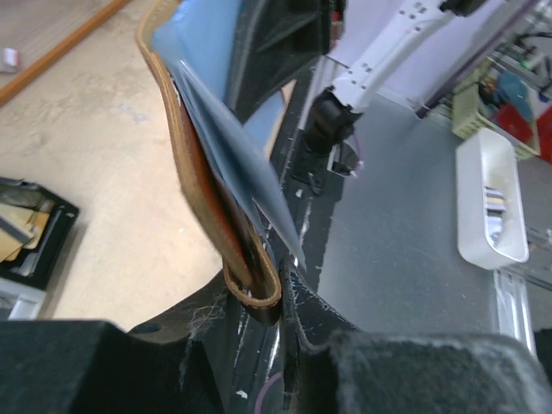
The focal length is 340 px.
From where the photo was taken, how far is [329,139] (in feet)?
2.090

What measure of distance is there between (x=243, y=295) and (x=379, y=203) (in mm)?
633

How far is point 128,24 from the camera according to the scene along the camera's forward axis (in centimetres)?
69.1

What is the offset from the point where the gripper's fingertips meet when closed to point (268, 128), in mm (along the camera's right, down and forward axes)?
(1, -73, 52)

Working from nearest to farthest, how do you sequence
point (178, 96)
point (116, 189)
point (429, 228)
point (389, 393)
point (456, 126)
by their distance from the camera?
1. point (389, 393)
2. point (178, 96)
3. point (116, 189)
4. point (429, 228)
5. point (456, 126)

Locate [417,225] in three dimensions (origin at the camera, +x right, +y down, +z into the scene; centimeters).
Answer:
(28.9, 3.3, 70.6)

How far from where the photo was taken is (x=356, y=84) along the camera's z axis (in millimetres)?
546

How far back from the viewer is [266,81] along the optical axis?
0.175 m

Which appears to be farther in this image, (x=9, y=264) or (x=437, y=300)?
(x=437, y=300)

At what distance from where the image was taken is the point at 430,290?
64.6 cm

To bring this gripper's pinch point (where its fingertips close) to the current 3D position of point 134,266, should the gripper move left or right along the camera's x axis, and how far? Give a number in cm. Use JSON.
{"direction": "left", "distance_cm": 20.8}

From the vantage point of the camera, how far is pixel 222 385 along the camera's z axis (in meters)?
0.079

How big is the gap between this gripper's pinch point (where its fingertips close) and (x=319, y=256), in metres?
0.459

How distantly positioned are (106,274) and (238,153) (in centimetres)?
45.8

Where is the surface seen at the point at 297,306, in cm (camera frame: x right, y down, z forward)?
(0.5, 2.6, 9.1)

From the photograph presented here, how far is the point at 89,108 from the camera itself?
0.579 metres

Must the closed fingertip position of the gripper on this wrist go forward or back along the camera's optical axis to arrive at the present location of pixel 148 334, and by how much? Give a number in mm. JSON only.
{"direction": "back", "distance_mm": 81}

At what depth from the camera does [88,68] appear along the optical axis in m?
0.613

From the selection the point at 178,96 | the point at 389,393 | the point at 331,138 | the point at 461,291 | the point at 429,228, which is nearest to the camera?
the point at 389,393

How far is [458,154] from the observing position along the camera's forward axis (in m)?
0.837

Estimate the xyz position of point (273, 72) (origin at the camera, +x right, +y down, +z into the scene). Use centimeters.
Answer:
(-0.3, -7.4, 18.0)

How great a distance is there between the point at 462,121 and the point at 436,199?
25.3cm

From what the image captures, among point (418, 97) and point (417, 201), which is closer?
point (417, 201)

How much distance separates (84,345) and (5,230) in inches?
21.15

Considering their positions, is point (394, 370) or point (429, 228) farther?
point (429, 228)

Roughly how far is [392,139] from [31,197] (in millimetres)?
713

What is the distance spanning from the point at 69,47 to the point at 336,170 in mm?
558
